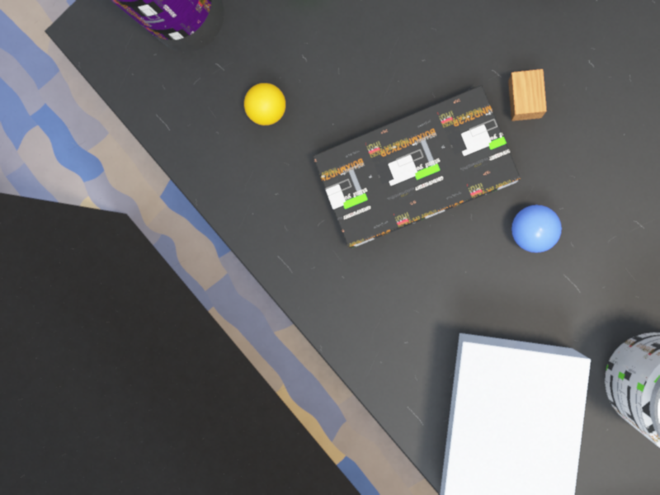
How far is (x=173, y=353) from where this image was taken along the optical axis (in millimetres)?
1034

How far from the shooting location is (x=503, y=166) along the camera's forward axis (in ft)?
2.062

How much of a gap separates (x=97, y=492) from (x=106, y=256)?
515 millimetres

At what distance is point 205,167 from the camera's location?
2.290ft

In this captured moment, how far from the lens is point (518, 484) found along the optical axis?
0.574 meters

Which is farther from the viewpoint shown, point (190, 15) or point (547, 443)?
point (190, 15)

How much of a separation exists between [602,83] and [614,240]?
14.6 cm

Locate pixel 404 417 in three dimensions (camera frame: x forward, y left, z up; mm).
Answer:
(664, -71, -162)

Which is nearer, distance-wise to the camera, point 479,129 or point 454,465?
point 454,465

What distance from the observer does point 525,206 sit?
0.652m

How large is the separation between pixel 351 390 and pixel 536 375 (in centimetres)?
18.2

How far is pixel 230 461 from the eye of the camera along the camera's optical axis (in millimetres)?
926

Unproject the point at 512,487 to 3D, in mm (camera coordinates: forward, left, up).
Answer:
(575, -151, -199)

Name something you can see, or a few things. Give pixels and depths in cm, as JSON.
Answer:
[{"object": "ball", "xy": [265, 104], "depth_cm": 65.1}, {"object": "block", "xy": [527, 95], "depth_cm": 62.6}, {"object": "box", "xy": [417, 167], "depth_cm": 64.0}]

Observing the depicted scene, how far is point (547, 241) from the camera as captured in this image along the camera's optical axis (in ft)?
2.007

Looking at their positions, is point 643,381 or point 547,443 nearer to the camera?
point 643,381

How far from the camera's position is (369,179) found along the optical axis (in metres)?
0.646

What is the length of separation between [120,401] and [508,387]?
0.458 meters
